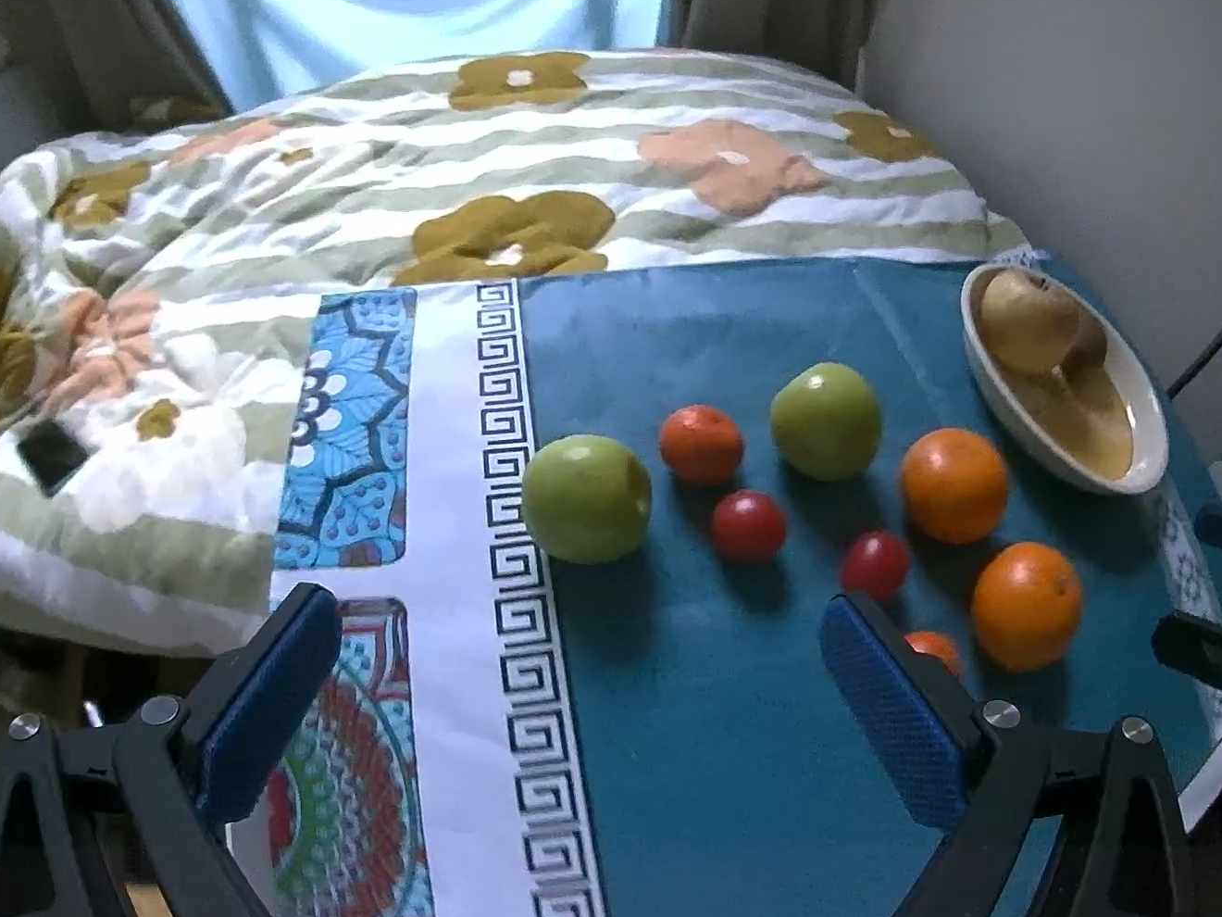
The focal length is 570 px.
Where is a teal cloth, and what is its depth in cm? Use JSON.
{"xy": [759, 845], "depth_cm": 16.5}
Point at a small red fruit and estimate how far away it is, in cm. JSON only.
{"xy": [749, 526], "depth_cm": 22.2}
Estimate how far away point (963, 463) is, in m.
0.217
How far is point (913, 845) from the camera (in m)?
0.156
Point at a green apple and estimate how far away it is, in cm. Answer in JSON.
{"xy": [589, 497], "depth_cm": 20.6}
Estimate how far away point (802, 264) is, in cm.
36.0
